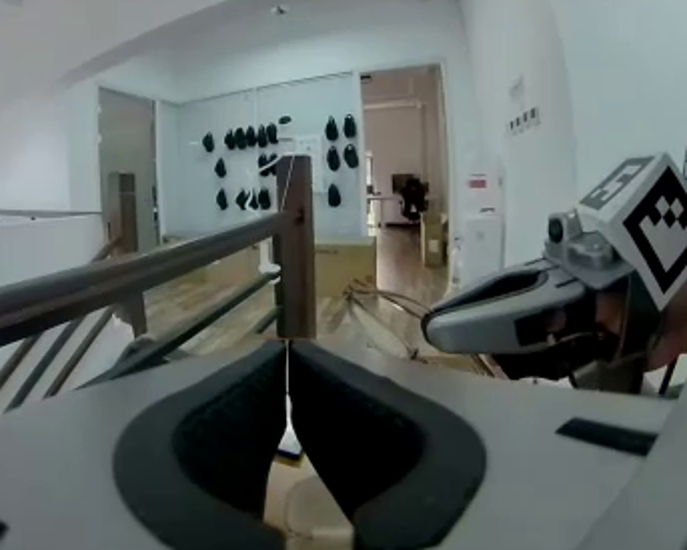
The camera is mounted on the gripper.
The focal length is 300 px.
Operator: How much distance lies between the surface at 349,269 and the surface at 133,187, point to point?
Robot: The surface at 349,269 and the surface at 133,187 sit about 2.02m from each other.
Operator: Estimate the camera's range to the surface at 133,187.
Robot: The distance between the lens and the surface at 133,187 is 1.74m.
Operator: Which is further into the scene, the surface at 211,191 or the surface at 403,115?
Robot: Given the surface at 211,191 and the surface at 403,115, the farther one from the lens is the surface at 403,115.
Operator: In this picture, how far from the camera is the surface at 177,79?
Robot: The camera is separated from the surface at 177,79 by 3.08m.
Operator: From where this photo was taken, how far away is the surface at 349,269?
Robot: The surface at 349,269 is at a depth of 2.94m.
